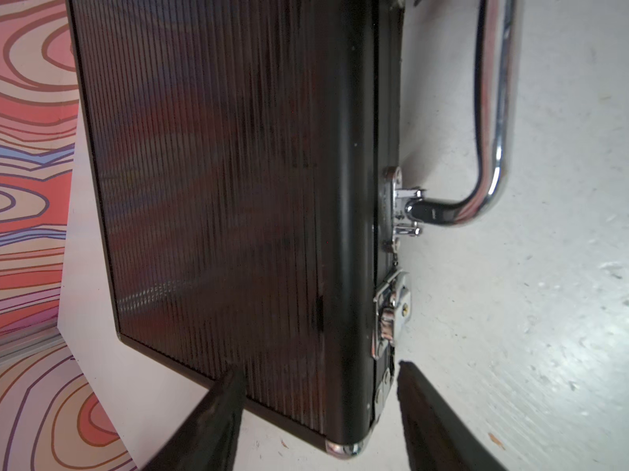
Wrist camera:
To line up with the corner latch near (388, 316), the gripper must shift right.
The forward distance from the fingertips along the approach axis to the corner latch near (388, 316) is 15 millimeters.
